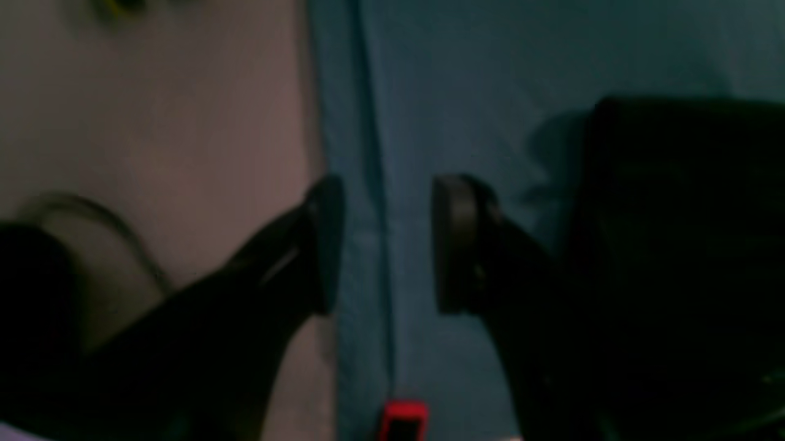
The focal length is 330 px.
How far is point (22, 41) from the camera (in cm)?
15.3
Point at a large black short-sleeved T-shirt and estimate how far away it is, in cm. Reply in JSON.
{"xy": [681, 201], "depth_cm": 19.6}
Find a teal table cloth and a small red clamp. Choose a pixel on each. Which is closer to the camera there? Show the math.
Teal table cloth: pixel (467, 92), depth ≈ 18.0 cm
Small red clamp: pixel (403, 419), depth ≈ 21.3 cm
Depths: 18.0 < 21.3
Answer: teal table cloth
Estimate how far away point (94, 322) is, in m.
0.185
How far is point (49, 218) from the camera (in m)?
0.169
